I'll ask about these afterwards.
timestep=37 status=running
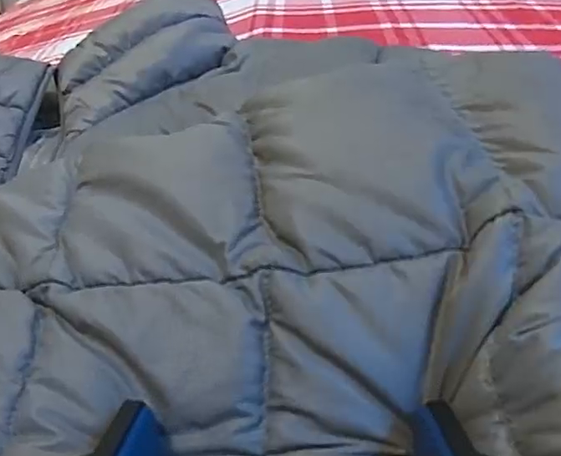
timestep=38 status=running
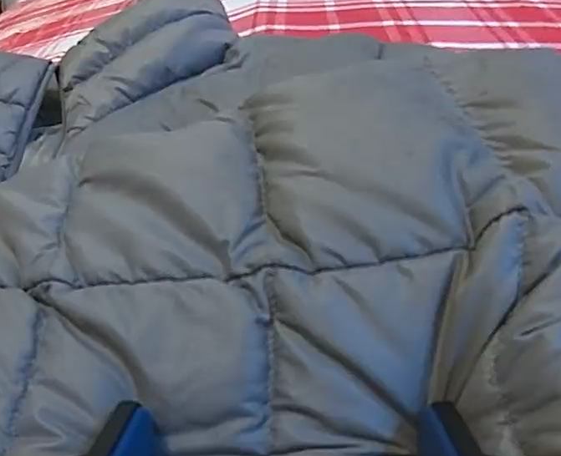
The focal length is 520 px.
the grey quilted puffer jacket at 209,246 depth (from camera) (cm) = 14.2
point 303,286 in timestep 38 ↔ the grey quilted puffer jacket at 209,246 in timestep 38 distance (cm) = 3.1
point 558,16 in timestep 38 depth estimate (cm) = 31.0
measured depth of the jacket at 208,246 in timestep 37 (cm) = 14.1
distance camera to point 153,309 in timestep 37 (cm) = 13.4
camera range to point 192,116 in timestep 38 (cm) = 22.0
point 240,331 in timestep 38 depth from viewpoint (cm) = 12.5
